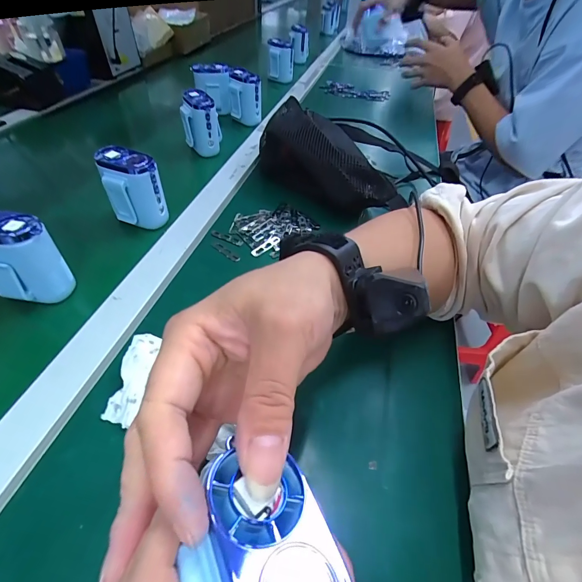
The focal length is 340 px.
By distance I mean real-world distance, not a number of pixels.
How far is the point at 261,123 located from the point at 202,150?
0.17 meters

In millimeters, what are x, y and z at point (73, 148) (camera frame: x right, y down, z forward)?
(-479, -314, 742)

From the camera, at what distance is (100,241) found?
75.4 cm

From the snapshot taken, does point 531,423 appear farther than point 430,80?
No

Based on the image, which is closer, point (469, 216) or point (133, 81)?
point (469, 216)

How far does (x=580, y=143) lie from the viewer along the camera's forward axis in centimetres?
66.1

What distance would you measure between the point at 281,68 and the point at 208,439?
945 mm

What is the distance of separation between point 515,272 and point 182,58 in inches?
42.79

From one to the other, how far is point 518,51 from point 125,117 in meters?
0.89

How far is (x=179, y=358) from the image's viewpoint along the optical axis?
0.440 feet

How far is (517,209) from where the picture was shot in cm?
24.5

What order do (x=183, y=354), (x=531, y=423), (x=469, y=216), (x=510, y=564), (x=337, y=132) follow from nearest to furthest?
(x=183, y=354) < (x=510, y=564) < (x=531, y=423) < (x=469, y=216) < (x=337, y=132)

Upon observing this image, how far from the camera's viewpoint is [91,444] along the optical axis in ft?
0.80

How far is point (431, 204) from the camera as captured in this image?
0.978ft

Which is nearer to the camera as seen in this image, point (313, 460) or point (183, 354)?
point (183, 354)

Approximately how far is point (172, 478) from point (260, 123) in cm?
68.1

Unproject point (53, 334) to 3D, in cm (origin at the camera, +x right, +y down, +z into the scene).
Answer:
(-24.6, 4.5, 34.9)

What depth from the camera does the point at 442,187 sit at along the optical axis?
0.986 feet

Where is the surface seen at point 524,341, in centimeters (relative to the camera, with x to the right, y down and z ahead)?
(15.2, 3.3, 21.9)

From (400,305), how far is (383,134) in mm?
475

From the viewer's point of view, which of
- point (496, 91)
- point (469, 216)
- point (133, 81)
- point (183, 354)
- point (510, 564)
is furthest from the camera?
point (133, 81)

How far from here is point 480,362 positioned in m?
1.06

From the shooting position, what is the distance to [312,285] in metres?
0.16
